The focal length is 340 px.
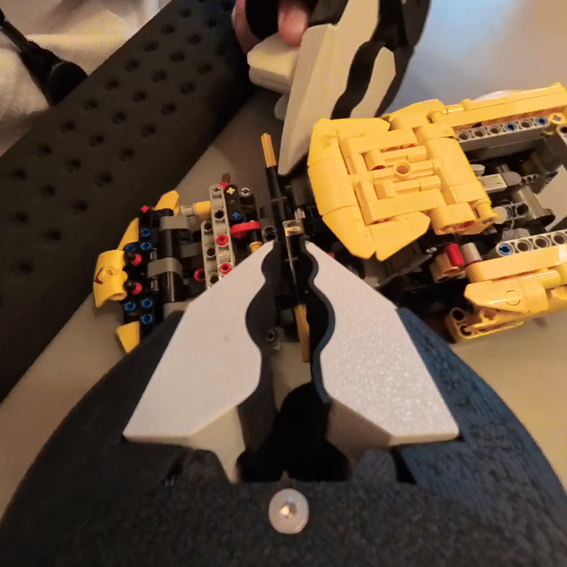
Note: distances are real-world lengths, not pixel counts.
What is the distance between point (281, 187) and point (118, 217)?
10.1cm

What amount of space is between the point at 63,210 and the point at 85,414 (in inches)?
6.46

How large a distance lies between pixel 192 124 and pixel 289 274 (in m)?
0.139

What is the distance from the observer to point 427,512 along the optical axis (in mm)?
49

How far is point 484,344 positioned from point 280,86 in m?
0.165

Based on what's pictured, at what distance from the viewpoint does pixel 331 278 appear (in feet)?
0.355

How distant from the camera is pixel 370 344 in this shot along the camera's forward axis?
0.273 feet

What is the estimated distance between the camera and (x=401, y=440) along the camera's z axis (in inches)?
2.47

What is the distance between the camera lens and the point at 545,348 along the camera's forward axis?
0.162 m

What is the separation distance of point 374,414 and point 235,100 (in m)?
0.236

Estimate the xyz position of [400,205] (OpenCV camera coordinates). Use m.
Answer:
(0.045, -0.030, 0.126)

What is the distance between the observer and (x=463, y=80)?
239 mm

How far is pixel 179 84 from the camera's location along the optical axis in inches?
8.96

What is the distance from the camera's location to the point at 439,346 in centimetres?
8.2

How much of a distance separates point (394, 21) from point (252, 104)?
106 mm

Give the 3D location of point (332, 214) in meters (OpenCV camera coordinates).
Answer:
(0.019, -0.027, 0.126)

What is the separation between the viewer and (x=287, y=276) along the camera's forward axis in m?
0.145

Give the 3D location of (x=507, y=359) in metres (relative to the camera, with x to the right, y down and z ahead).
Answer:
(0.111, 0.037, 0.161)
